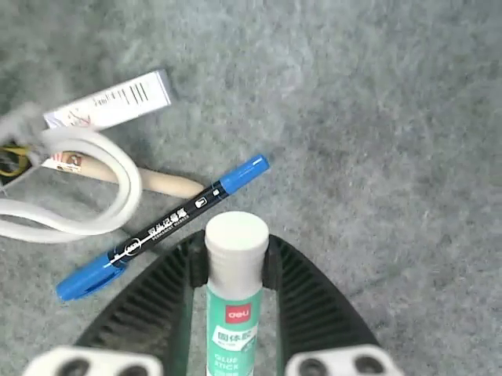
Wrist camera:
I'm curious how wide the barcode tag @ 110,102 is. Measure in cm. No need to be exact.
Approximately 2 centimetres.
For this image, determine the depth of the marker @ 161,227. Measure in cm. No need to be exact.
It's 20 centimetres away.
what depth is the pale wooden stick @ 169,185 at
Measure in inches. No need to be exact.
Roughly 8 inches from the viewpoint.
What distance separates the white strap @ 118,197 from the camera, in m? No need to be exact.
Depth: 0.19 metres.
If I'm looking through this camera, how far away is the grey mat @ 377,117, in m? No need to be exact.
0.19 metres or so.
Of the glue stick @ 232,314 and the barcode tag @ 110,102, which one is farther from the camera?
Probably the barcode tag.
